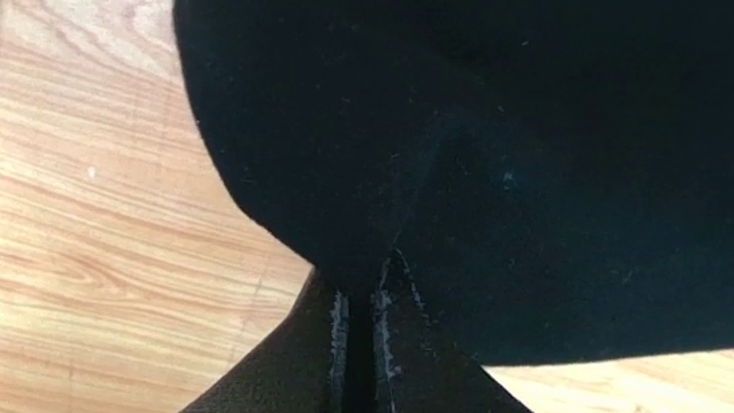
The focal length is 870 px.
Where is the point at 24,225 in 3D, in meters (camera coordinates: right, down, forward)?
(-0.100, 0.005, 0.255)

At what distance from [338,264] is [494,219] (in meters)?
0.093

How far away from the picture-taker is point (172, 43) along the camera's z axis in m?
0.226

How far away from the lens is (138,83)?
23.2 cm

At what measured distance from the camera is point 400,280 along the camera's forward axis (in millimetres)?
130

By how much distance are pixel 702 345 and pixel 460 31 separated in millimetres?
122

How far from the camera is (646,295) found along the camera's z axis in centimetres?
23.8

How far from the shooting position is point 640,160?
0.738 ft

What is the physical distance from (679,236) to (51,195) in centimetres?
17.5

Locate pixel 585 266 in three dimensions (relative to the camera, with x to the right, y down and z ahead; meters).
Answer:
(0.057, 0.015, 0.229)

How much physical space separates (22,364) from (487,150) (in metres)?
0.171

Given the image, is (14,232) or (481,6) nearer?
(481,6)

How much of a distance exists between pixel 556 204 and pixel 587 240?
1.4 centimetres

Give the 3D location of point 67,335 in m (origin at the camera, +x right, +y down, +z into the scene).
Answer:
(-0.095, 0.041, 0.277)

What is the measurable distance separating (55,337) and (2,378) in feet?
0.089

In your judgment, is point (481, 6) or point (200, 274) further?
point (200, 274)

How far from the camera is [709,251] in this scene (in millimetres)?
236

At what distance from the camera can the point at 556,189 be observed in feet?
0.721

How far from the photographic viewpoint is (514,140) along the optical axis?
213mm

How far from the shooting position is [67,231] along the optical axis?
256 mm
